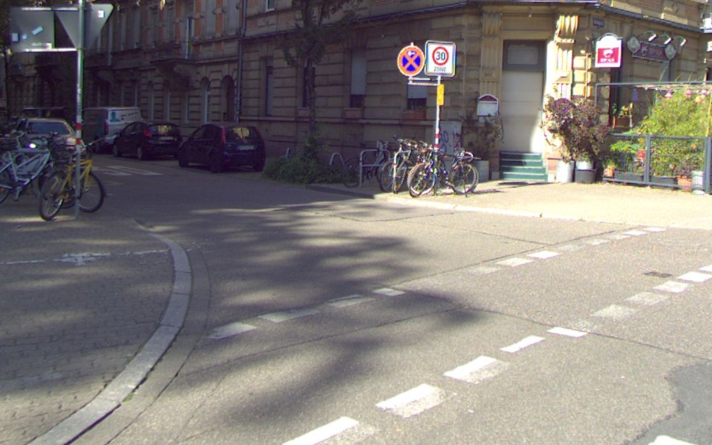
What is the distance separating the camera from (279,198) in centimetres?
1459

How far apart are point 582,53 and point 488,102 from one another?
2.65m

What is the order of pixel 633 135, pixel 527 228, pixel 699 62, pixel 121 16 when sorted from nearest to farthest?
pixel 527 228, pixel 633 135, pixel 699 62, pixel 121 16

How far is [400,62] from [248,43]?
48.8ft

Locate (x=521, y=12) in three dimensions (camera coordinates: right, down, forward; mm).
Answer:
(4288, -5241, 18683)

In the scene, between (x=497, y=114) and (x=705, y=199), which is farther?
(x=497, y=114)

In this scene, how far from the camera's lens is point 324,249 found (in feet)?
28.6

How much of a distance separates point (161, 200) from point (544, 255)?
301 inches

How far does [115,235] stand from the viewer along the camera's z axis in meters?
8.95

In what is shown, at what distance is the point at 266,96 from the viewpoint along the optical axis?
27.8 metres

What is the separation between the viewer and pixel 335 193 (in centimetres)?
1613

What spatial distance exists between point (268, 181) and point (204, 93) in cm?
1444

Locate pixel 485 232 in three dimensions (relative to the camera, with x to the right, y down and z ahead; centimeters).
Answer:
(181, 12, 1051)

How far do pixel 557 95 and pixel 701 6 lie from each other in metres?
7.33

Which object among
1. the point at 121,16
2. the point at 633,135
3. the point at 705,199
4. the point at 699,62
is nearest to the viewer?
the point at 705,199

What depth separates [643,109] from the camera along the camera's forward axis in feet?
67.4

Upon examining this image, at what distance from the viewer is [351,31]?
2004 cm

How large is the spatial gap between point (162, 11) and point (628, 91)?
76.5ft

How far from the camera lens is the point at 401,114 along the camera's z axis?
69.7 feet

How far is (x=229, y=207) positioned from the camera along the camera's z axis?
12.8m

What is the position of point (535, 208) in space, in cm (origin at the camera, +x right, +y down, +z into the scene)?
(324, -26, 1344)

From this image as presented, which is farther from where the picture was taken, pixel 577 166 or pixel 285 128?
pixel 285 128

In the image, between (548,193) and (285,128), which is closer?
(548,193)
